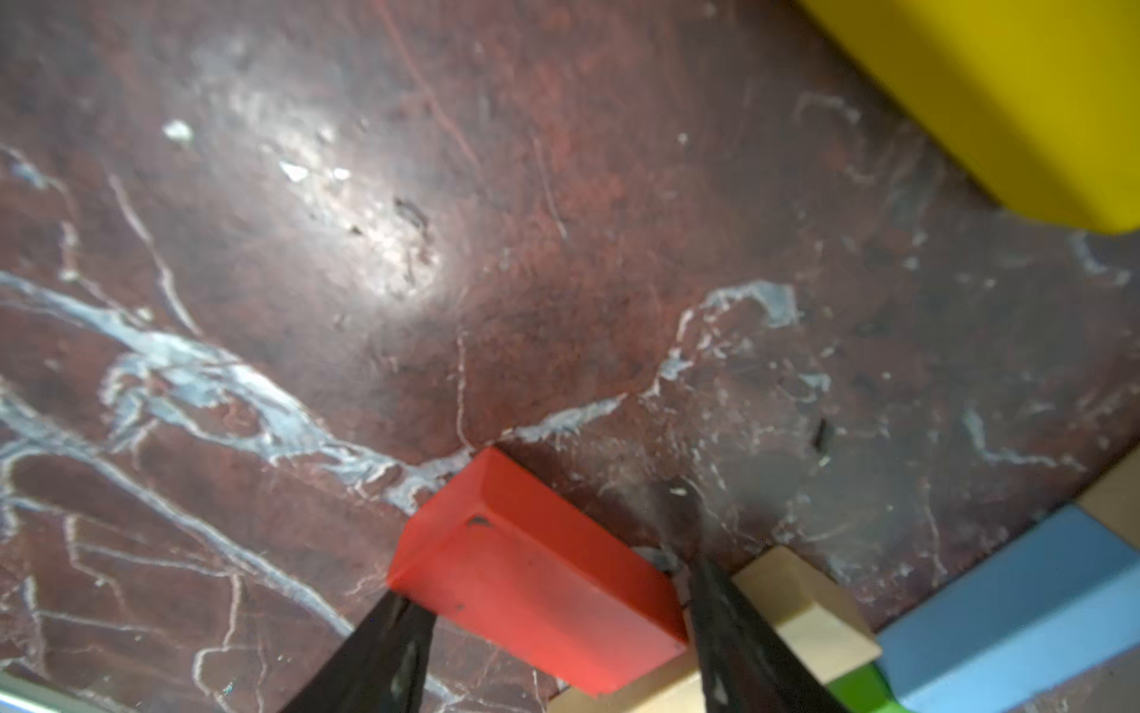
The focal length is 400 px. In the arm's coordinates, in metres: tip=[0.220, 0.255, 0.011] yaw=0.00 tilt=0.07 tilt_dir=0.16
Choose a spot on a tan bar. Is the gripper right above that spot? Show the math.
Tan bar: at (801, 617)
Where the gripper would land: (563, 578)
Gap right in the picture ≈ 0.049 m
Gap up in the picture ≈ 0.003 m
Picture right, in the arm's axes = (cos(yaw), sin(yaw)) = (cos(0.00), sin(0.00)) = (1.000, 0.000)
Picture up, in the arm's axes = (-sin(yaw), cos(yaw)) = (0.000, 1.000)
Move = gap right * picture right + gap up * picture up = 0.049 * (1.000, 0.000) + 0.003 * (0.000, 1.000) = (0.049, 0.003) m
Goal = tip + move = (0.220, 0.255) + (0.049, 0.003) = (0.269, 0.258) m
Length of the move = sqrt(0.049^2 + 0.003^2) = 0.049 m
Lined up (within 0.02 m)? 0.049 >= 0.02, so no
